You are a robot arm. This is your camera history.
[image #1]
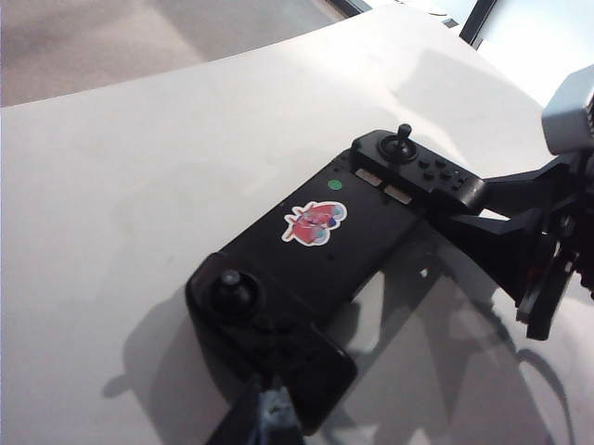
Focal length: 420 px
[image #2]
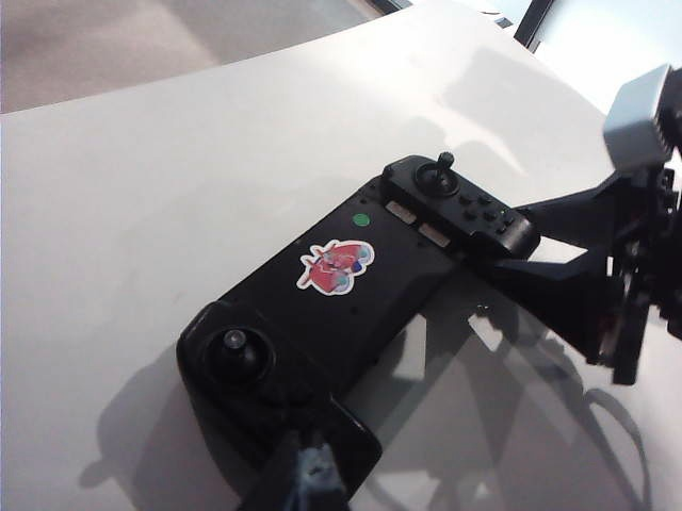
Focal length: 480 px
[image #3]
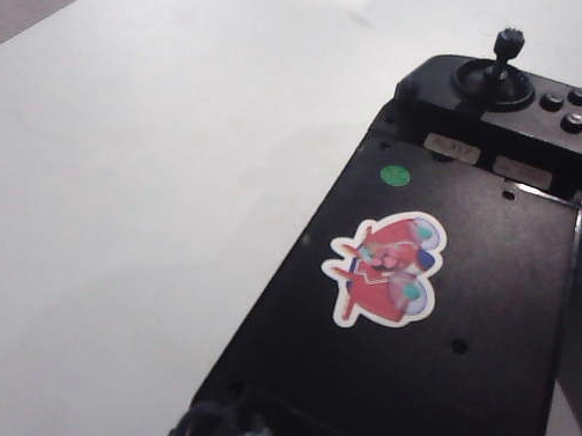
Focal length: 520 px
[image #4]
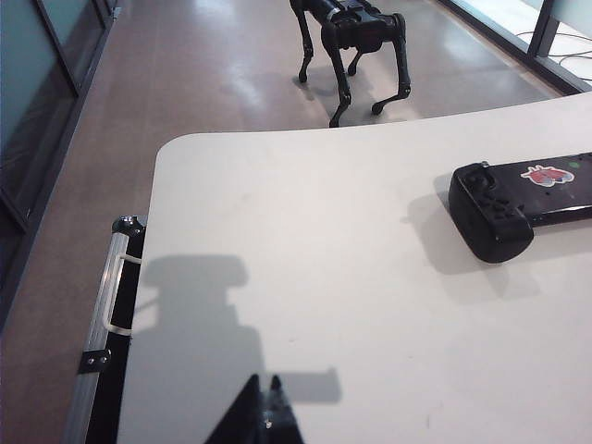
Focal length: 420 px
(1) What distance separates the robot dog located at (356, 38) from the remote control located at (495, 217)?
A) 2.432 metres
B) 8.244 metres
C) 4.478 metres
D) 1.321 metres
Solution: D) 1.321 metres
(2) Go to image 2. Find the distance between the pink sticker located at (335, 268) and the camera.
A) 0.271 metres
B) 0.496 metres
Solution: A) 0.271 metres
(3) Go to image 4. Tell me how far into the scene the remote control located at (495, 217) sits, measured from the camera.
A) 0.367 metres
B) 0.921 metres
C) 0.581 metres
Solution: A) 0.367 metres
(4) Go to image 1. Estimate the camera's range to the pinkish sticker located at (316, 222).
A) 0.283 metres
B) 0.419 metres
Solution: A) 0.283 metres
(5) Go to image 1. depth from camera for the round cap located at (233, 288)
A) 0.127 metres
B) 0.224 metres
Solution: B) 0.224 metres
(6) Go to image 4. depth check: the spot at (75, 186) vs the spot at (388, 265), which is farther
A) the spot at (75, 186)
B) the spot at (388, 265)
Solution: A) the spot at (75, 186)
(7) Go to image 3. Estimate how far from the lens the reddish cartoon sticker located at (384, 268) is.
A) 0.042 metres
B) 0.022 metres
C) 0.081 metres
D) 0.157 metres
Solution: D) 0.157 metres
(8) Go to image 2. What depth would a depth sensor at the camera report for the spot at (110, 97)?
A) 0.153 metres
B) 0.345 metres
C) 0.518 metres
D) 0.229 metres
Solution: B) 0.345 metres
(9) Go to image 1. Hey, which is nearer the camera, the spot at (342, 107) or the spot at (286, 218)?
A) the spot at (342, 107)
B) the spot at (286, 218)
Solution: B) the spot at (286, 218)
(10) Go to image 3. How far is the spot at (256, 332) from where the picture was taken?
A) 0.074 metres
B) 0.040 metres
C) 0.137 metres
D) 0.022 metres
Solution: C) 0.137 metres
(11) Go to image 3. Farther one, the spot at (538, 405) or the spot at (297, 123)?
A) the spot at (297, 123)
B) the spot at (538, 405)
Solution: A) the spot at (297, 123)
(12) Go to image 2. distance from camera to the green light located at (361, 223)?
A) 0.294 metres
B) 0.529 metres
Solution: A) 0.294 metres
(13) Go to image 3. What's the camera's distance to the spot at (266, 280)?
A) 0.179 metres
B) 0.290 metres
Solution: A) 0.179 metres
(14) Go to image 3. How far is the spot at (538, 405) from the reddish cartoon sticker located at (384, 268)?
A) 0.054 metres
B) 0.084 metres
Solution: A) 0.054 metres
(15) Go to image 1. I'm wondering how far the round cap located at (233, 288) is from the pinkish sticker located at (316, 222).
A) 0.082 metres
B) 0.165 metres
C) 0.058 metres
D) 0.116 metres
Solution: A) 0.082 metres
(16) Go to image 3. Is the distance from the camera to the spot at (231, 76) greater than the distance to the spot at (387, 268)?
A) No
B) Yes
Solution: B) Yes
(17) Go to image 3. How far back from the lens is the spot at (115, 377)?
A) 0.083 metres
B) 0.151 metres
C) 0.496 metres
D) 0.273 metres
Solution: B) 0.151 metres
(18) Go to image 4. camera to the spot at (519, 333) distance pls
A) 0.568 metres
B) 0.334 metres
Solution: B) 0.334 metres
